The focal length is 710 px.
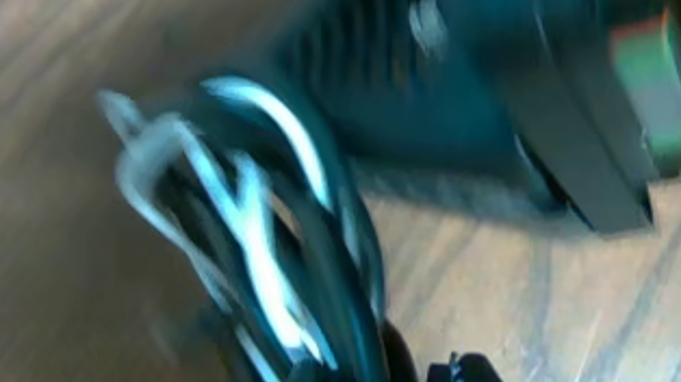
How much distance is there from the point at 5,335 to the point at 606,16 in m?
0.27

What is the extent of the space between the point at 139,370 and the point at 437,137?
0.20m

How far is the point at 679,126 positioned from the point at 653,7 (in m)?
0.02

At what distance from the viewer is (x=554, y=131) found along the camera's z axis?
0.08m

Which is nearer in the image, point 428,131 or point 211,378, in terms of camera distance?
point 428,131

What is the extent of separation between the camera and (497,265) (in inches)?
10.28

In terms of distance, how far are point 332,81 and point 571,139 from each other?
0.161 ft

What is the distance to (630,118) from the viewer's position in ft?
0.25

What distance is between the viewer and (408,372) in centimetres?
8.8

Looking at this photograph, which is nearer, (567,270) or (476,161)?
(476,161)

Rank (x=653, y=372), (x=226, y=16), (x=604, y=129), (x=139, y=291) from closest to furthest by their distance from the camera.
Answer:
(x=604, y=129) → (x=653, y=372) → (x=139, y=291) → (x=226, y=16)

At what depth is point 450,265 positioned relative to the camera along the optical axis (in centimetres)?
26.3

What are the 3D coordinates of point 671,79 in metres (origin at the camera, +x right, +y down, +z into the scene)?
(0.034, -0.011, 0.069)

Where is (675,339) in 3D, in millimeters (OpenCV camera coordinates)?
(120, 53, 247)

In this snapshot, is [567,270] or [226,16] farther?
[226,16]

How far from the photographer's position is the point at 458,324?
0.26 metres

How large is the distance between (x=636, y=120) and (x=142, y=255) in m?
0.23

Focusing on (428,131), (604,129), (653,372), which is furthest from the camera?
(653,372)

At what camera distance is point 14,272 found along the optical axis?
0.28m

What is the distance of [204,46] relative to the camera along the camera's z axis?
0.30 meters

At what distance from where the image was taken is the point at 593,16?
0.208ft

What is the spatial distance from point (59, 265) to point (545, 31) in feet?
0.82

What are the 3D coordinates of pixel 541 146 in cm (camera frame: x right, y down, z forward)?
(2.4, -0.5, 8.1)
